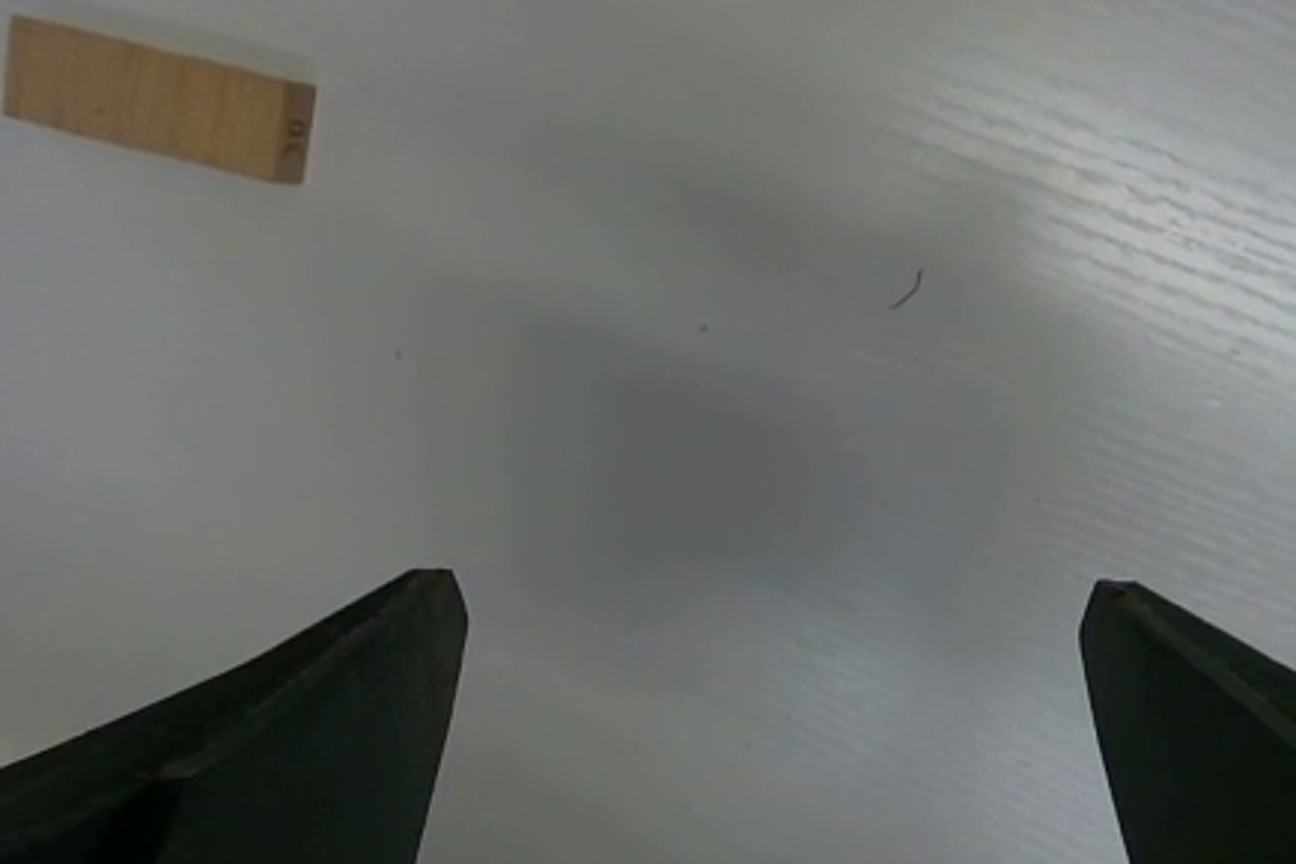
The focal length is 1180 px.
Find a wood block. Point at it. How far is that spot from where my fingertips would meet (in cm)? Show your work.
Where the fingertips would meet: pixel (762, 611), depth ≈ 14.9 cm
Wood block: pixel (96, 84), depth ≈ 28.4 cm
Forward = object depth - fingertip depth = 28.4 - 14.9 = 13.5 cm
Right of the fingertips ≈ -16.5 cm
Down from the fingertips ≈ -10.9 cm
Straight-line distance = sqrt(forward^2 + right^2 + down^2) = sqrt(13.5^2 + (-16.5)^2 + (-10.9)^2) = 23.9 cm
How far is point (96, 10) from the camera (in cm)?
29.4
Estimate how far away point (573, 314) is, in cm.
28.8
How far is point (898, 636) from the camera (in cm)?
29.1
